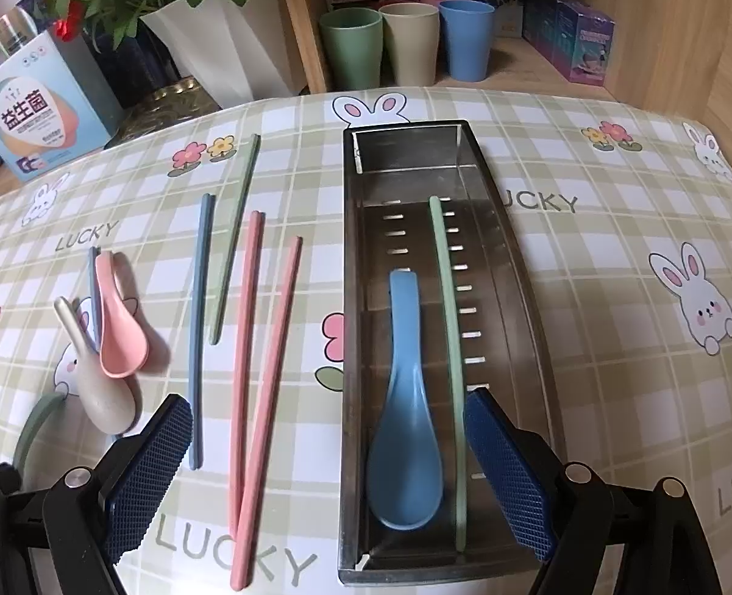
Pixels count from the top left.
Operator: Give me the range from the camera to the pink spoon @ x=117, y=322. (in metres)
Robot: Approx. 0.226 m
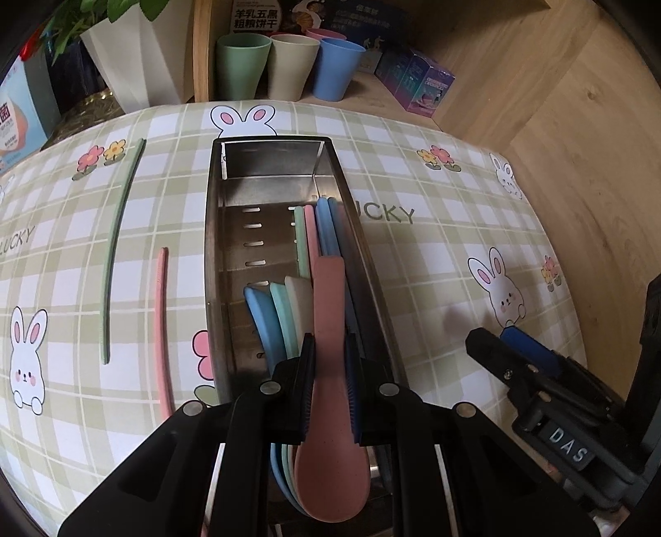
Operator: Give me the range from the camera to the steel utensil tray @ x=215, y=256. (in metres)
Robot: Approx. 0.128 m
